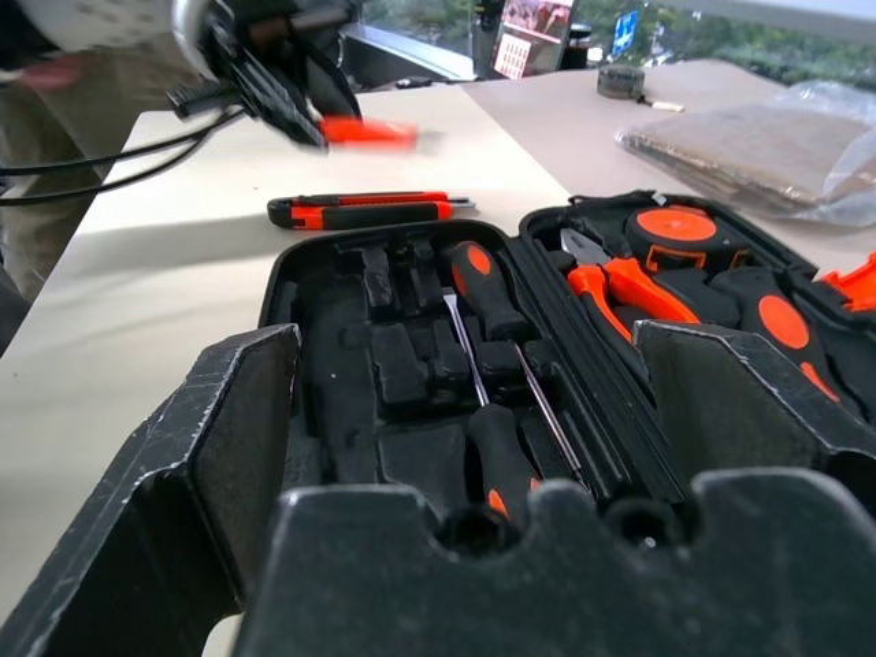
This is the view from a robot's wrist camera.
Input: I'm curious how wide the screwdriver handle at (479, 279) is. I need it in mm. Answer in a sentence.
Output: A gripper closing on the screwdriver handle at (479, 279) needs an opening of about 24 millimeters.
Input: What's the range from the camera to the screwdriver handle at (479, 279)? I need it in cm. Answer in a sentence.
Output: The screwdriver handle at (479, 279) lies at roughly 30 centimeters from the camera.
